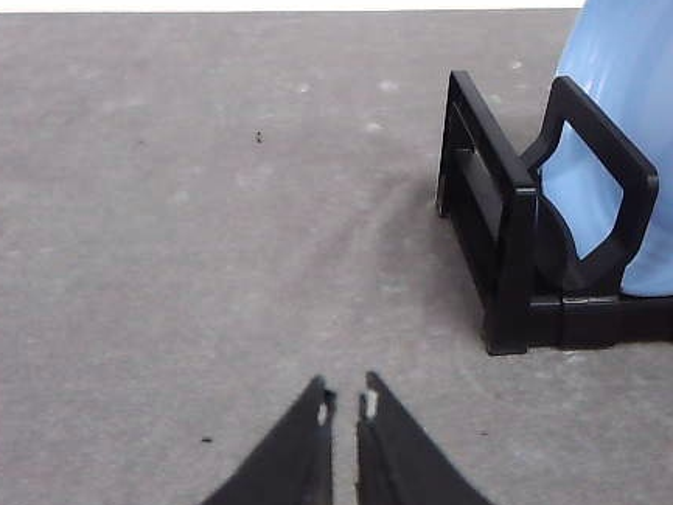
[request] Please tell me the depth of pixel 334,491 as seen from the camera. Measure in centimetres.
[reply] 24.1 centimetres
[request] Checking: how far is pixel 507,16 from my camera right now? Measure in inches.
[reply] 26.7 inches
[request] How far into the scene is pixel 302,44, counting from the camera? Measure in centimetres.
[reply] 61.7 centimetres
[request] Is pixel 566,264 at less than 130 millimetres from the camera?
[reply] No
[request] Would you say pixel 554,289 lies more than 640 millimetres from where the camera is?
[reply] No
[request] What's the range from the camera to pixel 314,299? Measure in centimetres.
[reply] 32.7 centimetres
